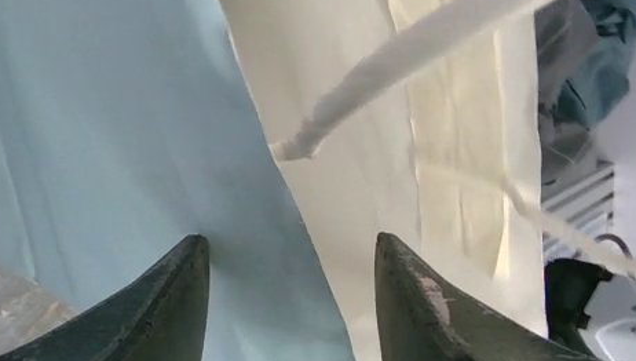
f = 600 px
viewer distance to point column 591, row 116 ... 0.641 m
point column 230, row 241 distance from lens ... 0.143 m
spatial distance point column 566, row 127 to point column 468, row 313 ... 0.550 m
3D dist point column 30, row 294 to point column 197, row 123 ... 0.277 m
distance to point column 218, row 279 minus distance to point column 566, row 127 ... -0.441 m
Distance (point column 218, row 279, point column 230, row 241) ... 0.013 m
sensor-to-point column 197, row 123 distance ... 0.137 m
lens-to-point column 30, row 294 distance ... 0.357 m
